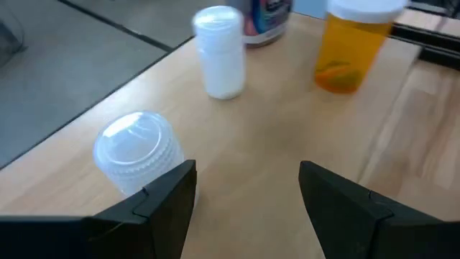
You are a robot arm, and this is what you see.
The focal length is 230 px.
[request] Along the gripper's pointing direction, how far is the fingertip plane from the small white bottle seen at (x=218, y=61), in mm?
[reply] 76 mm ahead.
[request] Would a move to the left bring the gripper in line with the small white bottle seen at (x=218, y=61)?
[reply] yes
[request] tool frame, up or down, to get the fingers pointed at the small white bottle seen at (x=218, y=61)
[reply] Go up.
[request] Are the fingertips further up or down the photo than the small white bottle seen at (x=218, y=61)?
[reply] In the photo, the fingertips appear further down.
